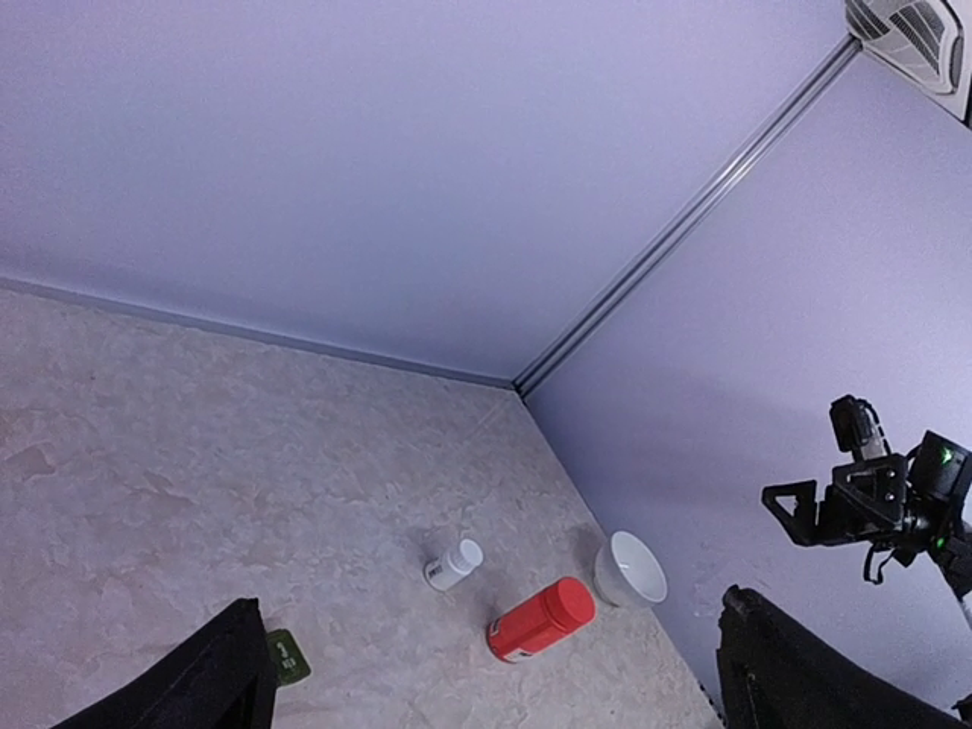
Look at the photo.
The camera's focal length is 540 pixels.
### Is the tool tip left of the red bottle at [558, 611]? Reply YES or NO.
YES

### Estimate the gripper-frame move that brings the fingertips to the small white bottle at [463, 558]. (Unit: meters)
left 0.022 m, then down 0.296 m, then forward 0.300 m

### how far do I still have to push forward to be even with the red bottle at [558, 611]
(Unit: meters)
0.248 m

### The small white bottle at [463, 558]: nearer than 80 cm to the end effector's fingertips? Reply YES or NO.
YES

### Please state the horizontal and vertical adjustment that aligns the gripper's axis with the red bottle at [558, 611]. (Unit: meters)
right 0.065 m, then down 0.317 m

